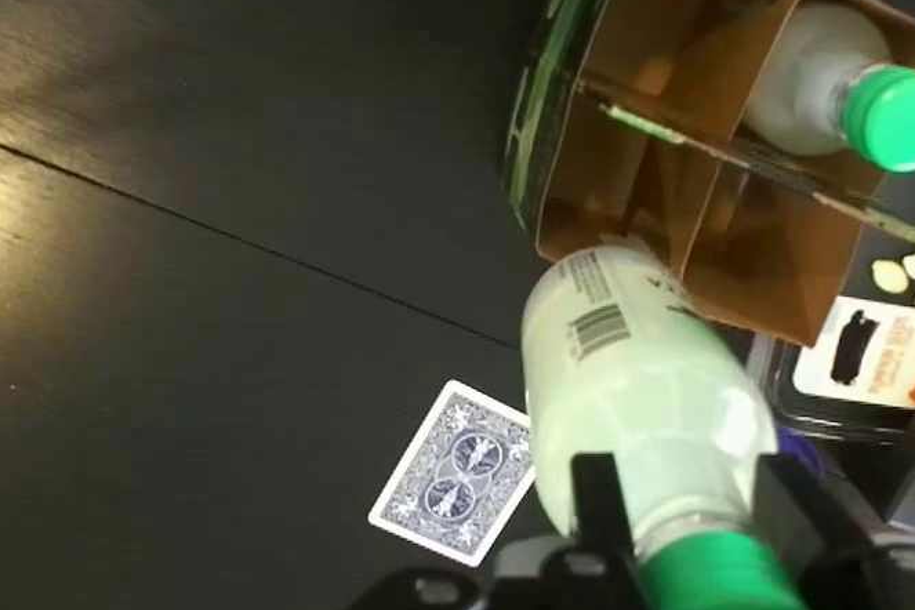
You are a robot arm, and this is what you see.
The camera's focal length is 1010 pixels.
Input: To swap the playing card at (460, 479) and the green cap at (718, 585), which way should someone at the camera slide the playing card at (460, 479), right or left?
Output: right
Input: First claim: the playing card at (460, 479) is nearer the camera than the green cap at (718, 585). Second claim: the green cap at (718, 585) is nearer the camera than the playing card at (460, 479). Which is false, the second claim or the first claim?
Output: the first claim
Input: Would the green cap at (718, 585) need a longer hook than the playing card at (460, 479) to pull it in to the camera?
Output: no
Input: For someone facing the camera, would it be right to tell them the green cap at (718, 585) is on their right compared to the playing card at (460, 479)?
Output: no
